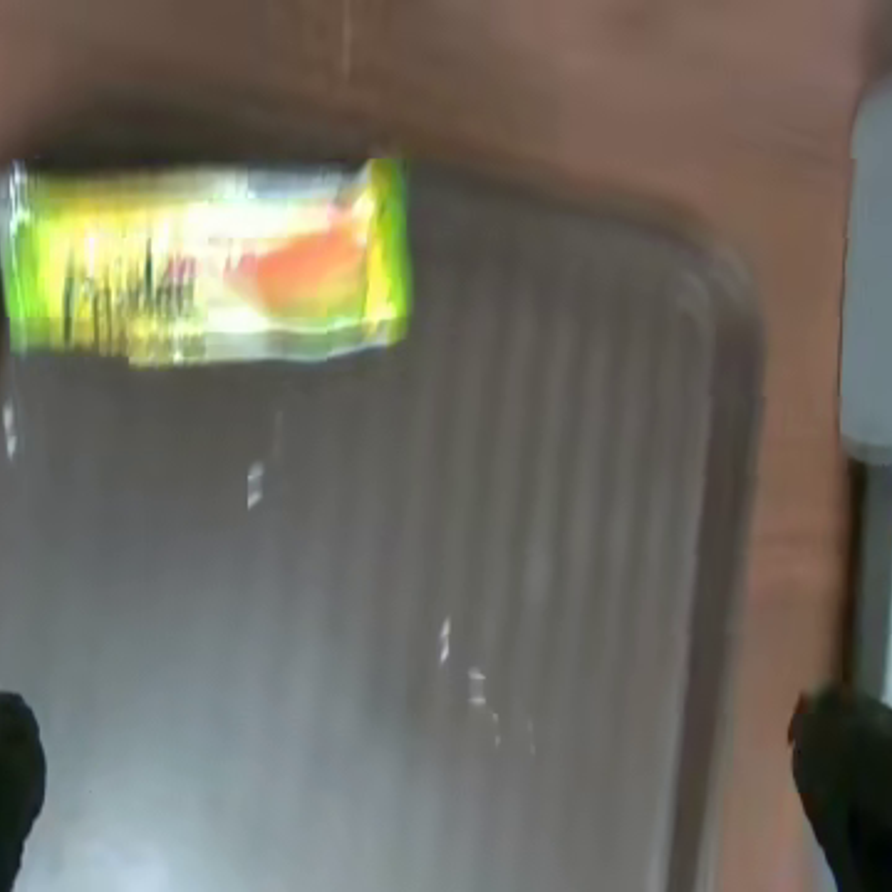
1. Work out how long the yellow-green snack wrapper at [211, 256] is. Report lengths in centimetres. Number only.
13.4
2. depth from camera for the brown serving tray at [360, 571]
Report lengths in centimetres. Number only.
29.8
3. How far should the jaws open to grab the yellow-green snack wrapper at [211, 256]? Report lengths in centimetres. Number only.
6.8
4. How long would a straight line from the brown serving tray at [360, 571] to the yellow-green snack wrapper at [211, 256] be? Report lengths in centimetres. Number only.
12.4
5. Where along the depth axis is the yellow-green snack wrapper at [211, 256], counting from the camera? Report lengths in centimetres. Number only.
27.6
